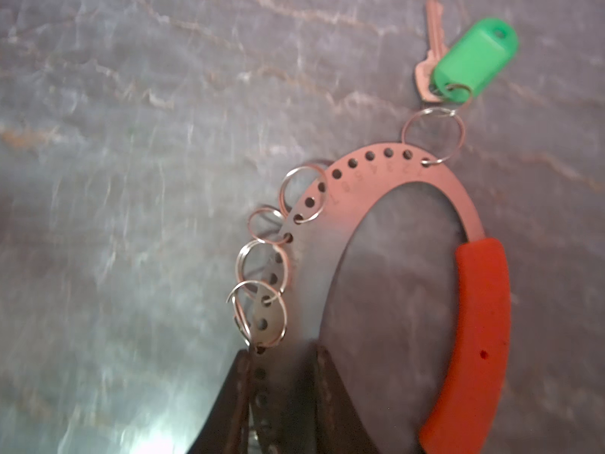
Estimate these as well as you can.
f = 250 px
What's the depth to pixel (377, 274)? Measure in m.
0.11 m
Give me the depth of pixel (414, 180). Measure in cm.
11 cm
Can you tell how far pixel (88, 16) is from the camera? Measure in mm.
118 mm
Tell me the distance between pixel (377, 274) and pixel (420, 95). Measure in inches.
3 in
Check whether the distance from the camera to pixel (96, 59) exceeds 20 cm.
No
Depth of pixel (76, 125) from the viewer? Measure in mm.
109 mm
